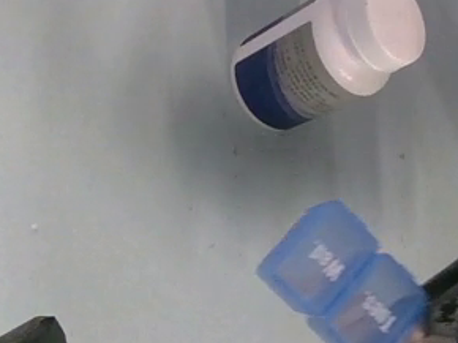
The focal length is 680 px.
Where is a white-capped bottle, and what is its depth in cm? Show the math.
Pixel: (319, 59)
Edges: (239, 97), (417, 8)
Size in the image = √((417 − 239)² + (97 − 8)²) = 199 px
Physical size ≈ 9.1 cm
Distance from the camera = focal length × physical size ÷ size in the image = 680 × 9.1 ÷ 199 = 31.1 cm
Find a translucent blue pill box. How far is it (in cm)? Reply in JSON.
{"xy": [343, 283], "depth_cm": 25.4}
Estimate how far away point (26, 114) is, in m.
0.27
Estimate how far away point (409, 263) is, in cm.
40.5
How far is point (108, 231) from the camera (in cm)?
28.2
